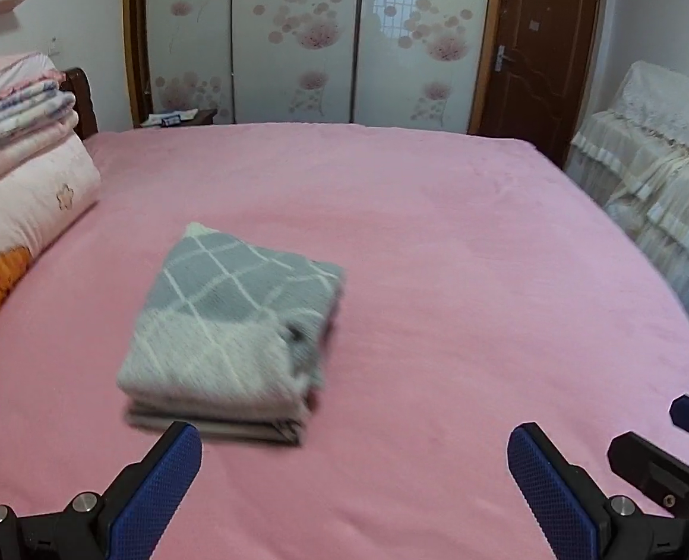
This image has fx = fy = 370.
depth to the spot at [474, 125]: 193.3 centimeters
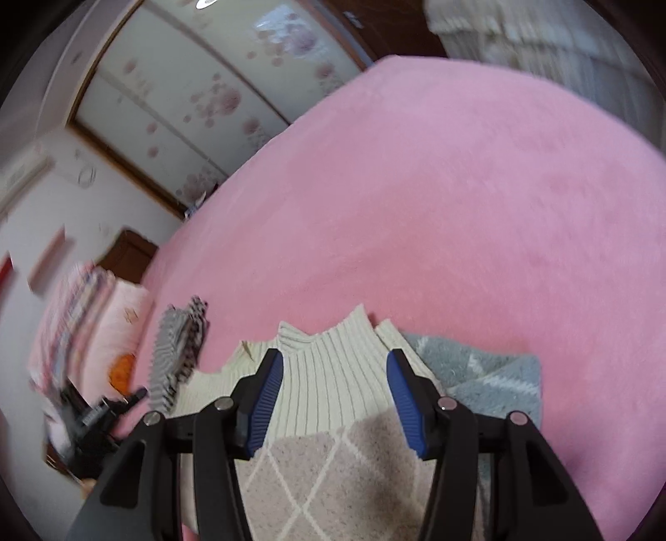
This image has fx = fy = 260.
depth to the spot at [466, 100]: 30.7 centimeters
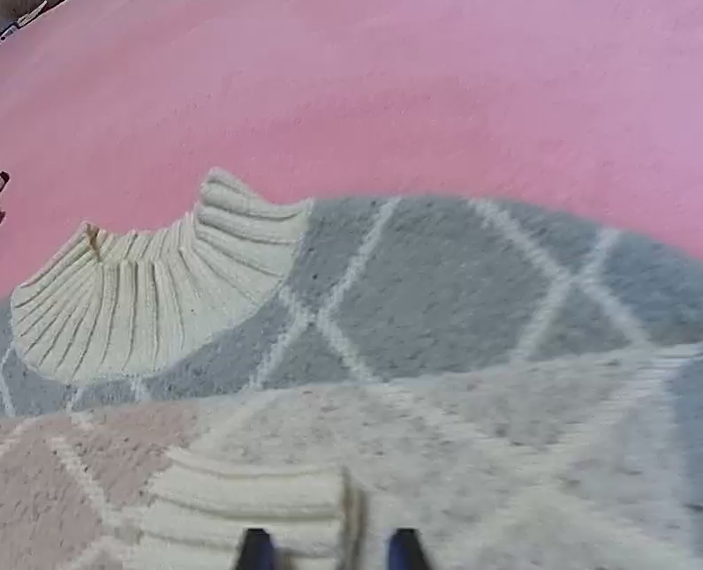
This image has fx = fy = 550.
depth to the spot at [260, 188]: 24.7 centimeters
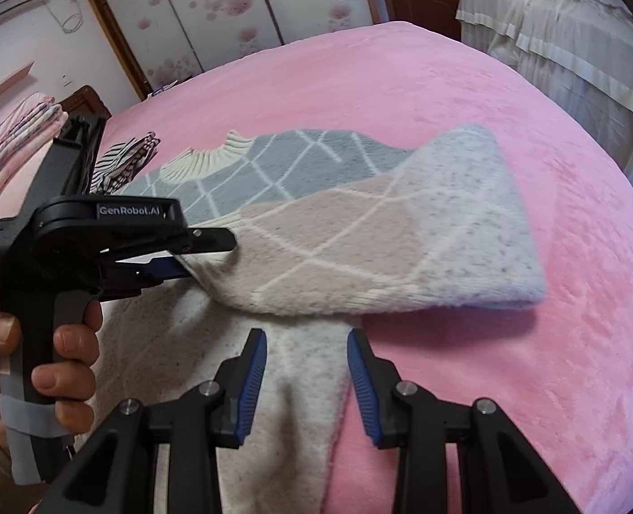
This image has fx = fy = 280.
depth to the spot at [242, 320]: 18.4 centimeters
